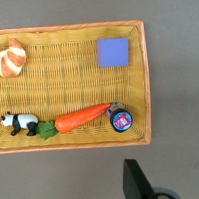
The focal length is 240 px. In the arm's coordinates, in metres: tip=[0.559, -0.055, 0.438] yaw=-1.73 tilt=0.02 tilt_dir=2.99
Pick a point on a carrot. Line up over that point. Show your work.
Carrot: at (80, 118)
Spot straight below the gripper: (63, 89)
Offset right in the image: about 0.040 m
Offset up in the image: about -0.067 m
Image right, in the arm's axes = (cos(yaw), sin(yaw)) = (cos(-1.73), sin(-1.73)) = (-0.159, -0.987)
Image up, in the arm's axes = (-sin(yaw), cos(yaw)) = (0.987, -0.159)
Move = offset right * image right + offset up * image up = 0.040 * (-0.159, -0.987) + (-0.067) * (0.987, -0.159) = (-0.072, -0.029) m
Target = tip + move = (0.559, -0.055) + (-0.072, -0.029) = (0.487, -0.084) m
Length of the move = sqrt((-0.072)^2 + (-0.029)^2) = 0.078 m
Lined up to begin with (within 0.02 m)? 0.078 >= 0.02, so no
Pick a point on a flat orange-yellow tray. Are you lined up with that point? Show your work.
Flat orange-yellow tray: at (59, 28)
Spot straight below the gripper: (63, 89)
Offset right in the image: about -0.007 m
Offset up in the image: about 0.143 m
Image right, in the arm's axes = (cos(yaw), sin(yaw)) = (cos(-1.73), sin(-1.73)) = (-0.159, -0.987)
Image up, in the arm's axes = (-sin(yaw), cos(yaw)) = (0.987, -0.159)
Move = offset right * image right + offset up * image up = -0.007 * (-0.159, -0.987) + 0.143 * (0.987, -0.159) = (0.142, -0.016) m
Target = tip + move = (0.559, -0.055) + (0.142, -0.016) = (0.701, -0.071) m
Length of the move = sqrt(0.142^2 + (-0.016)^2) = 0.143 m
Lined up (within 0.02 m)? 0.143 >= 0.02, so no
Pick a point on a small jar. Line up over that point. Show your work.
Small jar: at (121, 119)
Spot straight below the gripper: (63, 89)
Offset right in the image: about 0.125 m
Offset up in the image: about -0.057 m
Image right, in the arm's axes = (cos(yaw), sin(yaw)) = (cos(-1.73), sin(-1.73)) = (-0.159, -0.987)
Image up, in the arm's axes = (-sin(yaw), cos(yaw)) = (0.987, -0.159)
Move = offset right * image right + offset up * image up = 0.125 * (-0.159, -0.987) + (-0.057) * (0.987, -0.159) = (-0.076, -0.114) m
Target = tip + move = (0.559, -0.055) + (-0.076, -0.114) = (0.483, -0.169) m
Length of the move = sqrt((-0.076)^2 + (-0.114)^2) = 0.137 m
Lined up to begin with (within 0.02 m)? 0.137 >= 0.02, so no
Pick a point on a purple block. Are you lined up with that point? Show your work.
Purple block: at (113, 52)
Spot straight below the gripper: (63, 89)
Offset right in the image: about 0.110 m
Offset up in the image: about 0.087 m
Image right, in the arm's axes = (cos(yaw), sin(yaw)) = (cos(-1.73), sin(-1.73)) = (-0.159, -0.987)
Image up, in the arm's axes = (-sin(yaw), cos(yaw)) = (0.987, -0.159)
Move = offset right * image right + offset up * image up = 0.110 * (-0.159, -0.987) + 0.087 * (0.987, -0.159) = (0.068, -0.122) m
Target = tip + move = (0.559, -0.055) + (0.068, -0.122) = (0.627, -0.177) m
Length of the move = sqrt(0.068^2 + (-0.122)^2) = 0.140 m
Lined up (within 0.02 m)? 0.140 >= 0.02, so no
